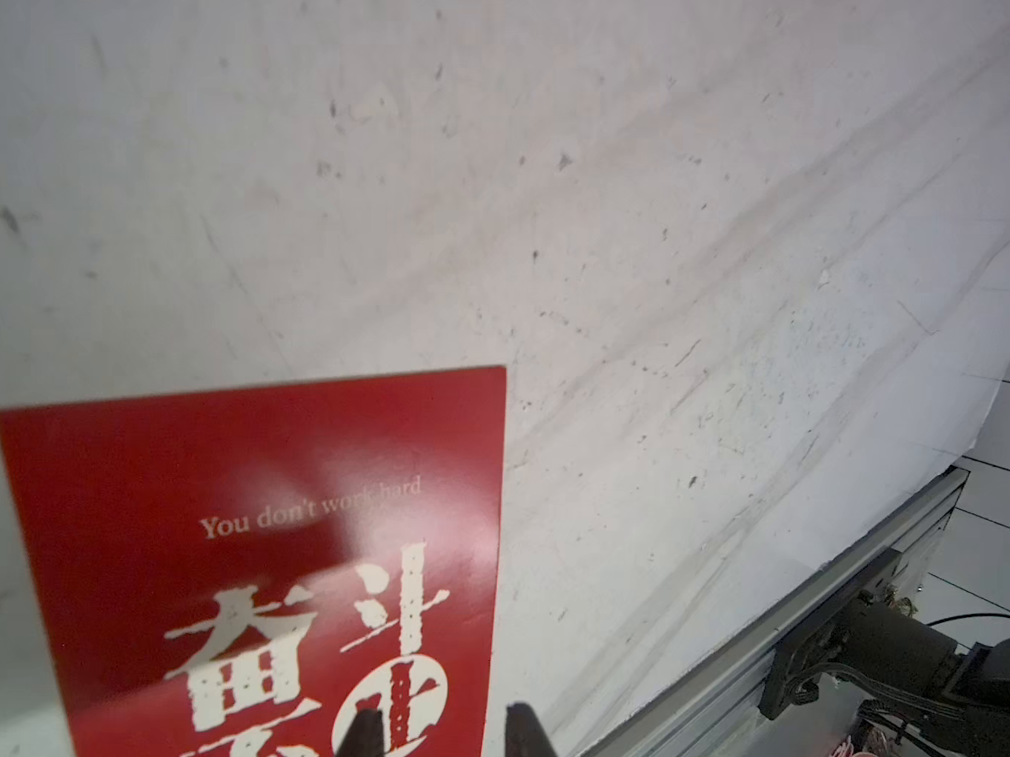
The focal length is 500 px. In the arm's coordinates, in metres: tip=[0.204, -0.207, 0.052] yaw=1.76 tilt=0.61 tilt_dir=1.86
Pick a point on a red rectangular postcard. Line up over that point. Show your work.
Red rectangular postcard: at (264, 535)
Spot straight below the gripper: (351, 612)
Offset right in the image: about -0.017 m
Offset up in the image: about 0.027 m
Image right, in the arm's axes = (cos(yaw), sin(yaw)) = (cos(1.76), sin(1.76)) = (-0.188, 0.982)
Image up, in the arm's axes = (-sin(yaw), cos(yaw)) = (-0.982, -0.188)
Move = offset right * image right + offset up * image up = -0.017 * (-0.188, 0.982) + 0.027 * (-0.982, -0.188) = (-0.023, -0.022) m
Target = tip + move = (0.204, -0.207) + (-0.023, -0.022) = (0.181, -0.229) m
Distance to move = sqrt((-0.023)^2 + (-0.022)^2) = 0.032 m
Lined up before moving (within 0.02 m)? 0.032 >= 0.02, so no
